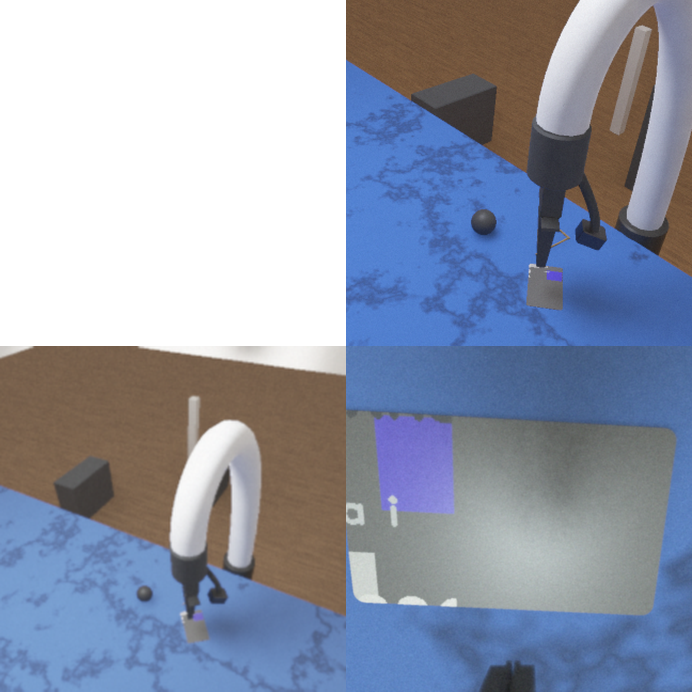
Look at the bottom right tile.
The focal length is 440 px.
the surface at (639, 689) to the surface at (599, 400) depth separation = 2.7 cm.
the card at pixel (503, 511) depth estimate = 11.8 cm.
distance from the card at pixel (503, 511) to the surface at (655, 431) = 4.4 cm.
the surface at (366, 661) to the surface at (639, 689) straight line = 8.4 cm.
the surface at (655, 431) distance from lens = 10.8 cm.
